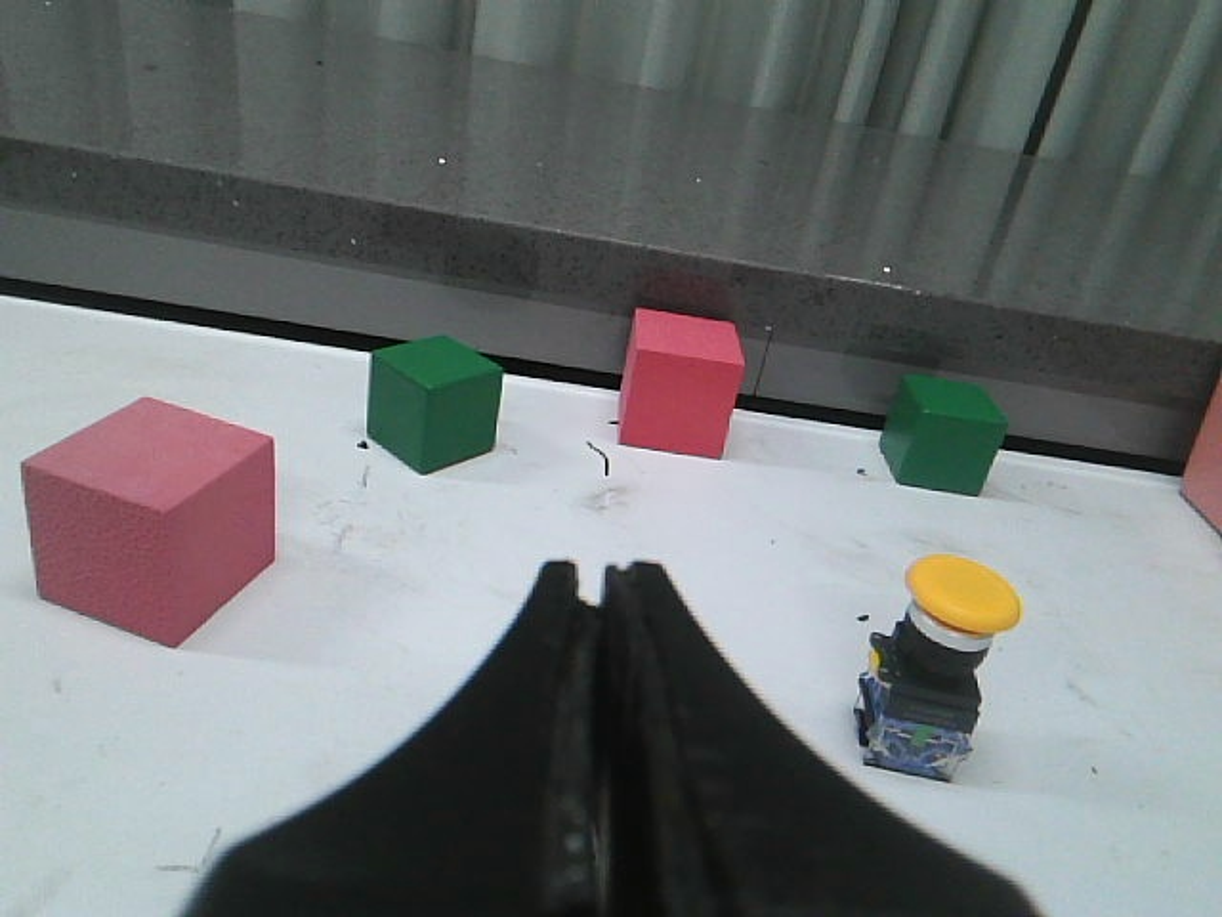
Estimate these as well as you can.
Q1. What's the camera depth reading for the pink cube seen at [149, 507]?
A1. 31.1 cm

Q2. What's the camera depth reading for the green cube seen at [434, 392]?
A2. 44.4 cm

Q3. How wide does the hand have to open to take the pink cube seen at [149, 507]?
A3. 9.3 cm

